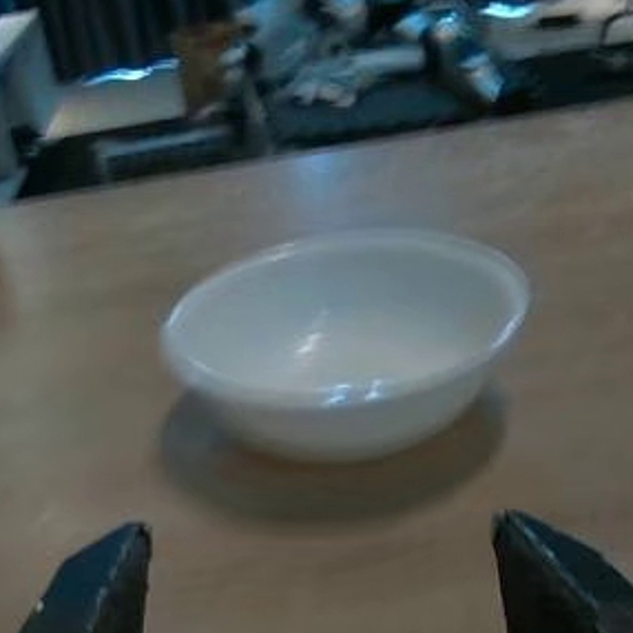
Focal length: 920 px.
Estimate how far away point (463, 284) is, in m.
0.402
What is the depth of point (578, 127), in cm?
70.0
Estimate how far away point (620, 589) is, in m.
0.085
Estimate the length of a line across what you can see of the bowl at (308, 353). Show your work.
Actual span ≈ 14.0 cm
Endpoints: (170, 373), (523, 322)
Span in the image = √((523 − 170)² + (373 − 322)²) = 357 px
